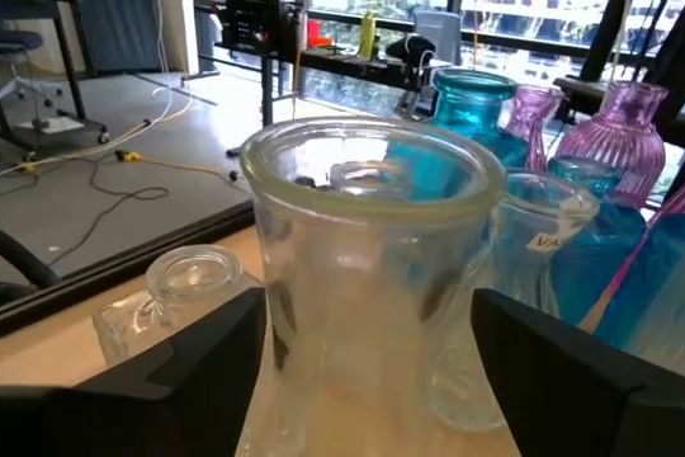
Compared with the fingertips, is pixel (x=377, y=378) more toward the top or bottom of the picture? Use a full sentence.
Pixel (x=377, y=378) is closer to the bottom edge than the fingertips.
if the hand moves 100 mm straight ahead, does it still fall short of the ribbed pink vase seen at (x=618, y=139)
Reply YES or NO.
YES
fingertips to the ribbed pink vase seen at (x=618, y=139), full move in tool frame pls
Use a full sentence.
Measured from the fingertips in gripper coordinates, the ribbed pink vase seen at (x=618, y=139) lies 168 mm right, 24 mm up and 161 mm forward.
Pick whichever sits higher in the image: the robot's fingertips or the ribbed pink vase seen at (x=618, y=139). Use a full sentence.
In the image, the ribbed pink vase seen at (x=618, y=139) appears higher than the robot's fingertips.
